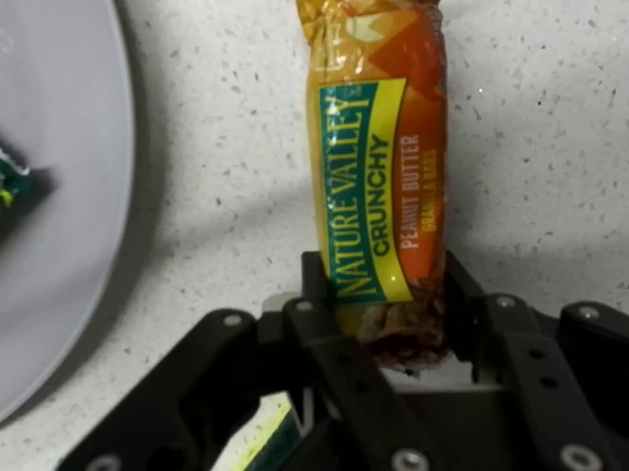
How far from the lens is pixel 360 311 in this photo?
0.487ft

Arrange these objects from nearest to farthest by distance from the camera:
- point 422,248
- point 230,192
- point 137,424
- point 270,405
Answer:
1. point 137,424
2. point 422,248
3. point 230,192
4. point 270,405

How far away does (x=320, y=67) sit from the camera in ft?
0.434

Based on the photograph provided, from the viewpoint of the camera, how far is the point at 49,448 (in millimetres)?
188

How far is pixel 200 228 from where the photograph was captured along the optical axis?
176 millimetres

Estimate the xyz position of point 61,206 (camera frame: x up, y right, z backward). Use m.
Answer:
(0.010, -0.089, -0.163)

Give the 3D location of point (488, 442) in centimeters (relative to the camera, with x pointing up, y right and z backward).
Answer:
(-3.5, 2.9, -8.3)

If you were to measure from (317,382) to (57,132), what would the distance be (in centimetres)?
12.5

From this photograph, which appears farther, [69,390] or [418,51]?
[69,390]

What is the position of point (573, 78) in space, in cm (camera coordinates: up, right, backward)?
(5.8, 9.4, -17.9)

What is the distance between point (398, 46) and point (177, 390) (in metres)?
0.101

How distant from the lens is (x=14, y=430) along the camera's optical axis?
0.184m

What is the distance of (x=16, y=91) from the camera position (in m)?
0.154

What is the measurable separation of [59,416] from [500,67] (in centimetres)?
21.4

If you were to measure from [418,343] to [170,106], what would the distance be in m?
0.115

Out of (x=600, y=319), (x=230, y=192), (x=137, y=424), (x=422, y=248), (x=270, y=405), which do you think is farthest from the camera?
(x=270, y=405)

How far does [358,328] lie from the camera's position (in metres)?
0.150

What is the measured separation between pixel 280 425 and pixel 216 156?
0.351ft

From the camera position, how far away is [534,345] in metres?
0.101

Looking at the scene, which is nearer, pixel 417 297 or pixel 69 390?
pixel 417 297

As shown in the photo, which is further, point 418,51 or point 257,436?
point 257,436

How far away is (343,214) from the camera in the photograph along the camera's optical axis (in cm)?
14.0

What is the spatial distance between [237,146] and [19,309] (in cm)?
9.9
